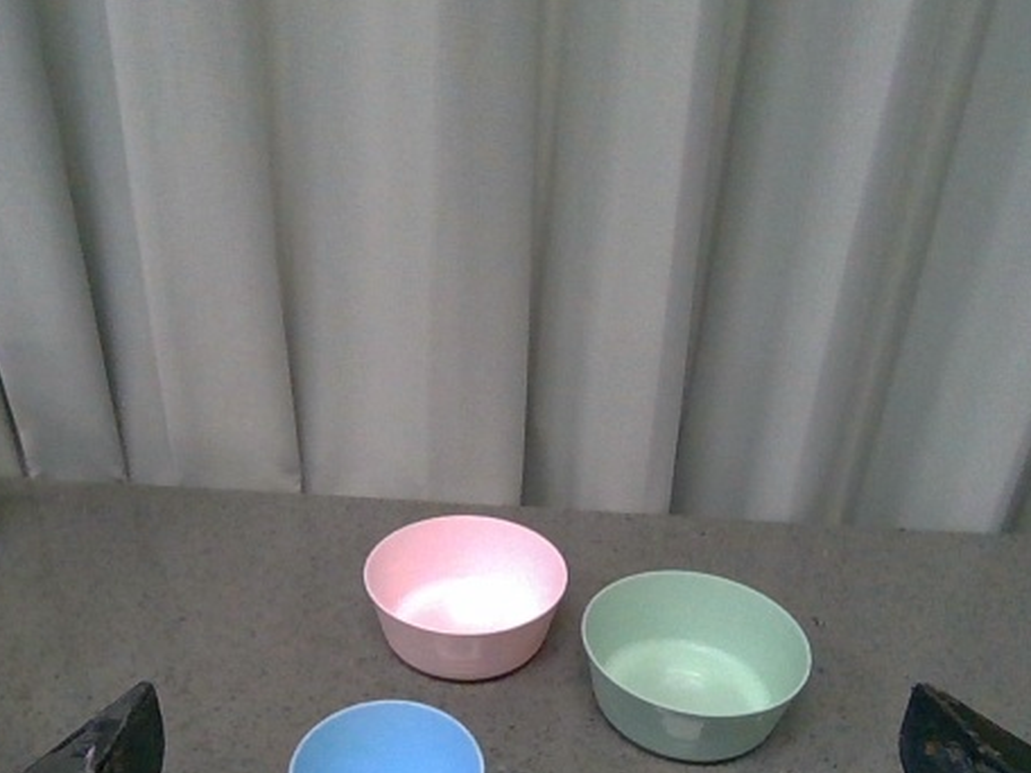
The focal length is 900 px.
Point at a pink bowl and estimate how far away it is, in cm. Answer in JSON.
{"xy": [466, 586], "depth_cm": 58.7}
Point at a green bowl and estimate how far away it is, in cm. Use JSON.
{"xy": [697, 658], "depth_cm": 52.8}
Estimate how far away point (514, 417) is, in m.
0.663
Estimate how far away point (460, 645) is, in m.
0.490
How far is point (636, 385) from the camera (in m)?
0.632
